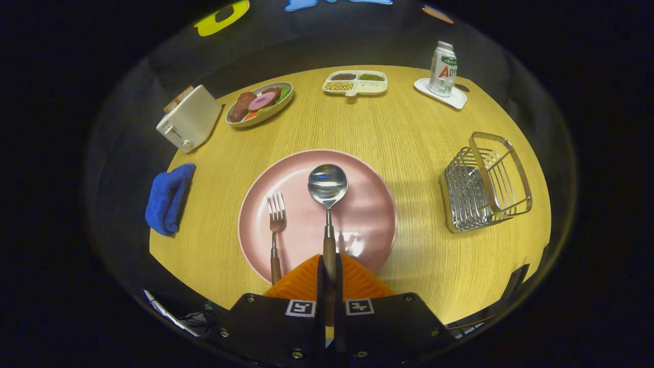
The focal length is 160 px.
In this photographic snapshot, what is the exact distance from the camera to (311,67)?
16.37 inches

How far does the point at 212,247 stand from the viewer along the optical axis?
230mm

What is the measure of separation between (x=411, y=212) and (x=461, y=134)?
0.219 meters

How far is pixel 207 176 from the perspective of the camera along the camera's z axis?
0.992 ft

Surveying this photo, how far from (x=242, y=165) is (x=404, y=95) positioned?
1.293ft

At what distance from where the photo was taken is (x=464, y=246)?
0.163m

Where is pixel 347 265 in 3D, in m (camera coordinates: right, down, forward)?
(0.011, 0.065, 0.106)

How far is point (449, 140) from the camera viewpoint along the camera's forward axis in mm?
232

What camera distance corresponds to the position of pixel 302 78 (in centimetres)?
39.7

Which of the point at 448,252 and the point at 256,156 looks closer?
the point at 448,252

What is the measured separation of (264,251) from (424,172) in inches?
10.49

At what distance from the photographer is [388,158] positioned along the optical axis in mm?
239

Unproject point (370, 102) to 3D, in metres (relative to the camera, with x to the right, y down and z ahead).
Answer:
(0.082, -0.202, 0.297)

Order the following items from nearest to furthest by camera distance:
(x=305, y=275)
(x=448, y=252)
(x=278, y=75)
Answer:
(x=305, y=275)
(x=448, y=252)
(x=278, y=75)

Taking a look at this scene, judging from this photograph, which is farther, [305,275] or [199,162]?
[199,162]

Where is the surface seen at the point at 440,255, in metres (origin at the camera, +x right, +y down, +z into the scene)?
(0.148, 0.107, 0.168)

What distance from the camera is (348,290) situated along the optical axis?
0.246 feet

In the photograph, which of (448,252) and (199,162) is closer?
(448,252)

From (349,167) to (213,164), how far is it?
31.7cm

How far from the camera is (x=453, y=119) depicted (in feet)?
0.812

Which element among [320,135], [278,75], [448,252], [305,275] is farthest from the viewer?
[278,75]

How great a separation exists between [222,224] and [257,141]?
0.202 metres

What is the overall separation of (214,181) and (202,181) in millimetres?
57
